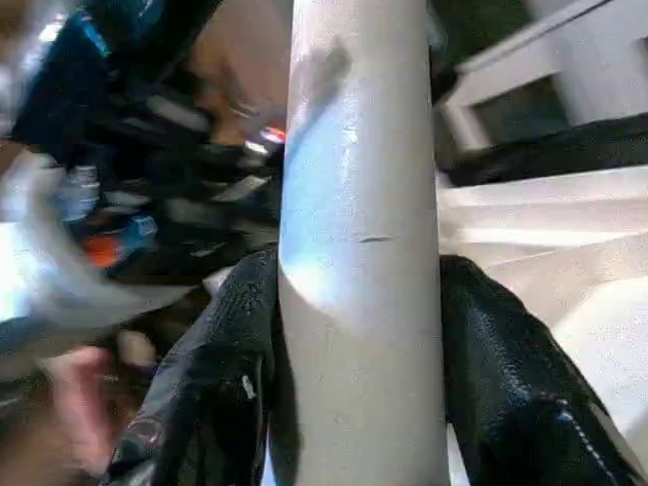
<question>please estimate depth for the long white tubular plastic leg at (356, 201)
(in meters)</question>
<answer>0.087 meters.</answer>
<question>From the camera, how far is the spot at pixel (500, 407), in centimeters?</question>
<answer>6.7 centimeters.</answer>
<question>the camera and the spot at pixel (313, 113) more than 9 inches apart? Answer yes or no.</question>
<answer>No.</answer>
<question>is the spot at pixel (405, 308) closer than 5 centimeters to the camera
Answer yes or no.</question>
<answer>No.</answer>
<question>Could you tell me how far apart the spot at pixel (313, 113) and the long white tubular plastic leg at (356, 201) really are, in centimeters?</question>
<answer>2.6 centimeters.</answer>
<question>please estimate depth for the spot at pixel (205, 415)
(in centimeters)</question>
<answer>6.1 centimeters.</answer>
